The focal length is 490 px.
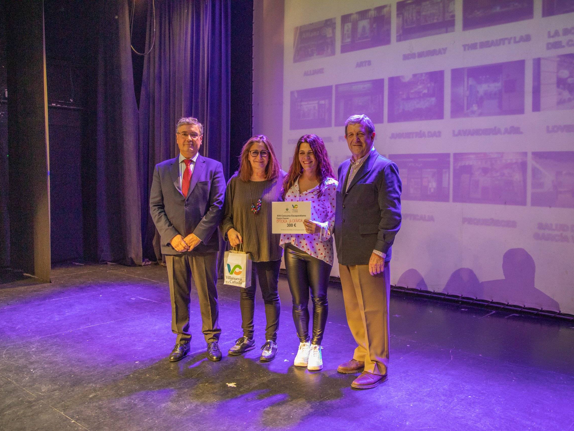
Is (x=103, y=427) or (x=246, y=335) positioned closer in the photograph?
(x=103, y=427)

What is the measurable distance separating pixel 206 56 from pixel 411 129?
2.75m

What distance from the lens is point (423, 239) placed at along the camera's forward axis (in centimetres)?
482

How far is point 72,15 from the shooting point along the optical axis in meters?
6.84

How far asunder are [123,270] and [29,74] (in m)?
2.52

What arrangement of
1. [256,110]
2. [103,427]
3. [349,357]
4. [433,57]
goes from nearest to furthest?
[103,427] → [349,357] → [433,57] → [256,110]

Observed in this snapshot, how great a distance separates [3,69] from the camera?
610cm

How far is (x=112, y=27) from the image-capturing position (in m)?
6.75

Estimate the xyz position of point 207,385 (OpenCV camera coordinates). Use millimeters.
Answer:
(-435, 929, 2683)

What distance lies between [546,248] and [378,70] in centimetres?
236

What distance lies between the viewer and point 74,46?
688cm

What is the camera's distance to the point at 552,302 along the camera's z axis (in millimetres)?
4119

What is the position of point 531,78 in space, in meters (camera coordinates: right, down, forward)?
(2.09, -1.17, 4.15)

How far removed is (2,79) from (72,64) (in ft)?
3.29

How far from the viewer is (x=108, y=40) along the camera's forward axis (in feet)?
22.3

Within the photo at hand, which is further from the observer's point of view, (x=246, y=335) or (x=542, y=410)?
(x=246, y=335)

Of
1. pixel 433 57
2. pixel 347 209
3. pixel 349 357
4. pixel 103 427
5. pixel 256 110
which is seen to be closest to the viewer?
pixel 103 427

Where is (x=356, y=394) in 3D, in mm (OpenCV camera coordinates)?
(369, 940, 2575)

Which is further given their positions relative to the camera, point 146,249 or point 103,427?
point 146,249

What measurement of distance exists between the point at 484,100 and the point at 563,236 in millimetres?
1365

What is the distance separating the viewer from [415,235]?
4.87 m

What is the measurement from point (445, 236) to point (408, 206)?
19.0 inches

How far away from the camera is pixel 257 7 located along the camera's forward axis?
240 inches
